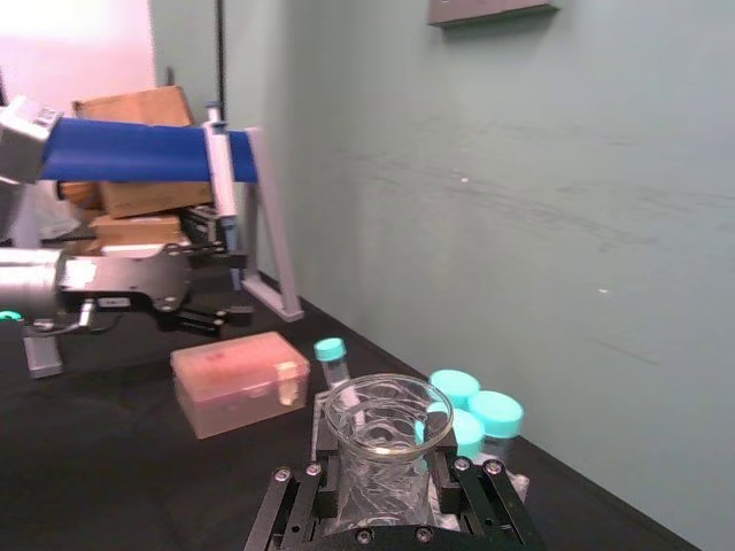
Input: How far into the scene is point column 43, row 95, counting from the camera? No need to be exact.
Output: Roughly 228 cm from the viewpoint.
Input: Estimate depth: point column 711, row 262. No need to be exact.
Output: About 61 cm.
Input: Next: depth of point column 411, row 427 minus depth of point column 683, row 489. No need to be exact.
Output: -53 cm, approximately.
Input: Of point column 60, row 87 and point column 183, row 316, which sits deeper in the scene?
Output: The farther one is point column 60, row 87.
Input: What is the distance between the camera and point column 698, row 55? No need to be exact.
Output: It's 58 cm away.
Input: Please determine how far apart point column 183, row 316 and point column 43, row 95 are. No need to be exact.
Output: I get 261 cm.
